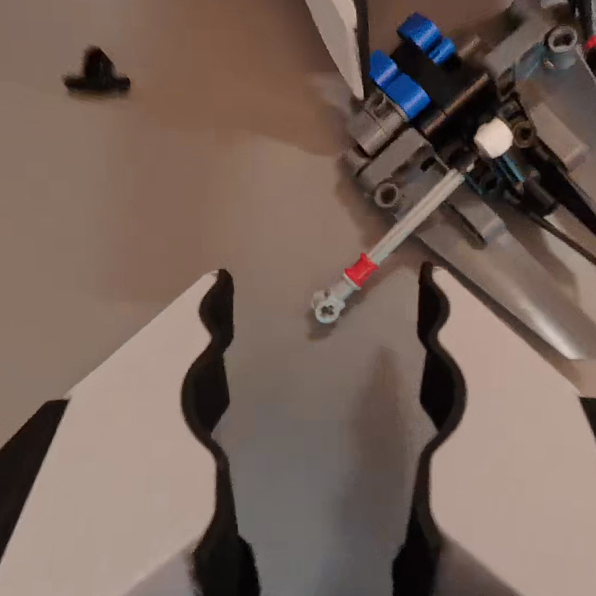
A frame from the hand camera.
Estimate the camera's range to the spot at pixel (212, 110). (in cm) Roughly is fine. 21 cm.
Say whether the spot at pixel (9, 0) sits closer to the lens than the spot at pixel (336, 303) does. (Y/N) N
How far does the spot at pixel (389, 83) lie from the point of view of this shot? (in cm) Roughly is fine. Close to 18 cm.
Find the distance between the spot at pixel (423, 181) and the camera. (in cm) Roughly is fine. Approximately 18 cm.
Kindly provide the distance between the spot at pixel (432, 192) and the spot at pixel (336, 303). (in cm) Roughly is fine. My estimate is 4 cm.
